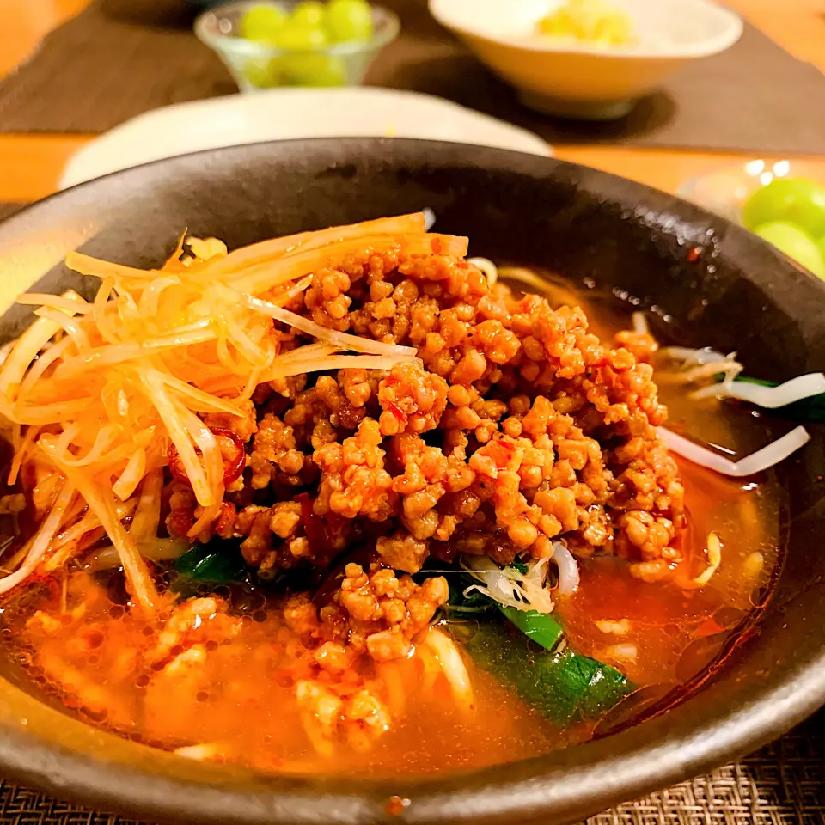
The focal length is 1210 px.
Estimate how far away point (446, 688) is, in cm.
24.0
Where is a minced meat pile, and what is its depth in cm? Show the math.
Location: (450, 434)
Endpoints: (171, 490), (661, 421)
Size in pixels = √((661 - 171)² + (490 - 421)²) = 495 px
Physical size ≈ 10.1 cm
Distance = focal length × physical size / size in pixels = 1210 × 10.1 / 495 = 24.7 cm
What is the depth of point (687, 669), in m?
0.241
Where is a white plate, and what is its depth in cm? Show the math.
Location: (290, 125)
Endpoints: (73, 155), (540, 138)
Size in pixels = √((540 - 73)² + (155 - 138)²) = 467 px
Physical size ≈ 16.5 cm
Distance = focal length × physical size / size in pixels = 1210 × 16.5 / 467 = 42.8 cm
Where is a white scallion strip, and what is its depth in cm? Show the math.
Location: (326, 333)
Endpoints: (226, 290), (413, 360)
Size in pixels = √((413 - 226)² + (360 - 290)²) = 200 px
Physical size ≈ 4.1 cm
Distance = focal length × physical size / size in pixels = 1210 × 4.1 / 200 = 24.8 cm
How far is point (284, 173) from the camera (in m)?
0.322
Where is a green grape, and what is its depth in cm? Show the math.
Location: (312, 70)
Endpoints: (280, 68), (345, 72)
Size in pixels = √((345 - 280)² + (72 - 68)²) = 65 px
Physical size ≈ 2.6 cm
Distance = focal length × physical size / size in pixels = 1210 × 2.6 / 65 = 48.4 cm
